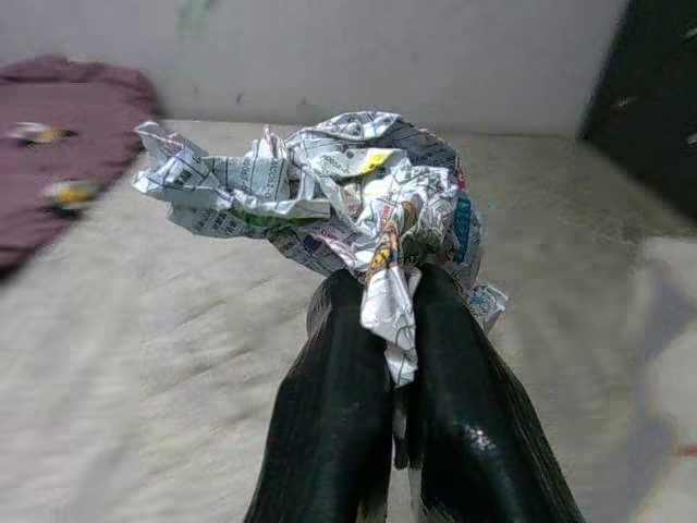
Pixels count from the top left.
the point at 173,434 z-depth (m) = 0.48
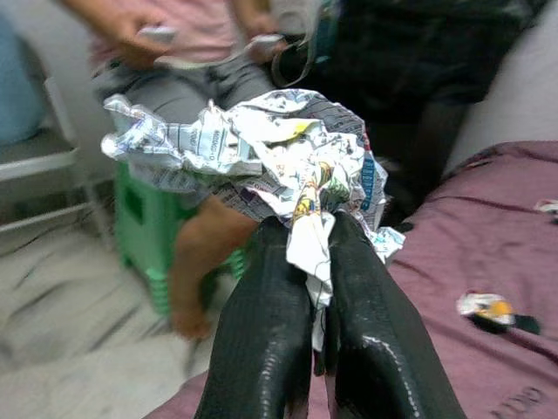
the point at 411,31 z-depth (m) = 0.90
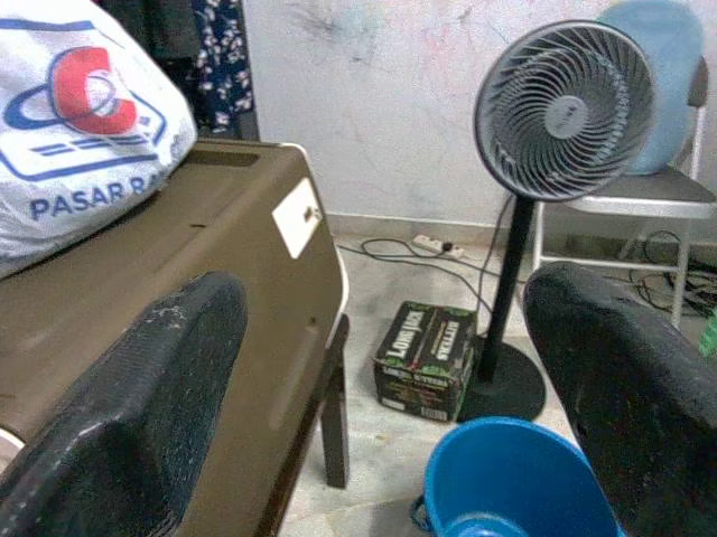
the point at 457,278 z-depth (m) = 1.47
